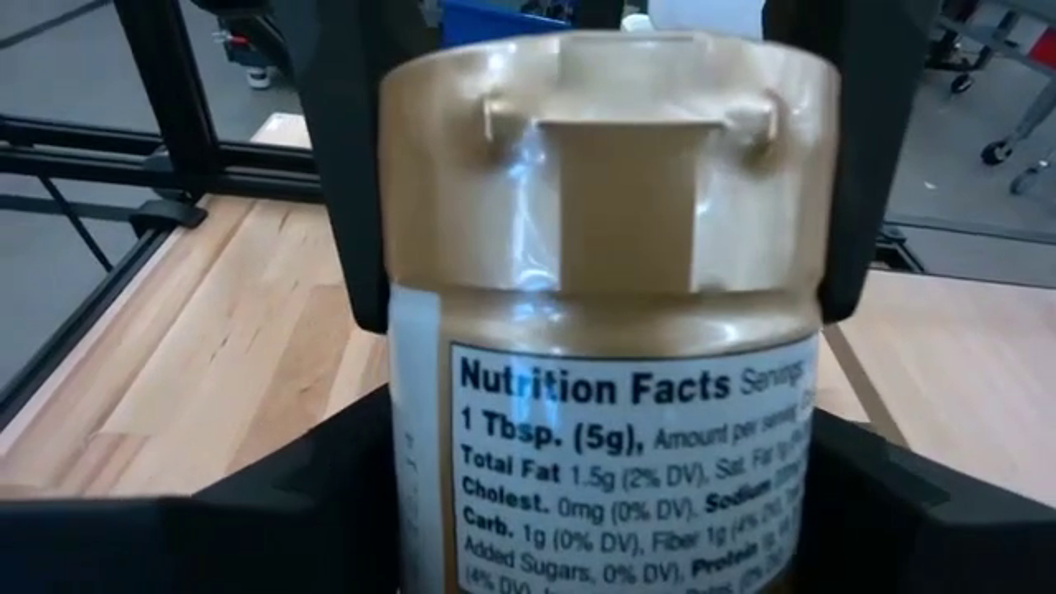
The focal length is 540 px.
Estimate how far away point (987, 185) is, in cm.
254.9
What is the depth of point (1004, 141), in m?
2.786
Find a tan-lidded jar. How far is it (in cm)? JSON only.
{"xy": [611, 159], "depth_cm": 5.0}
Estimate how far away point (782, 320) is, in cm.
5.6
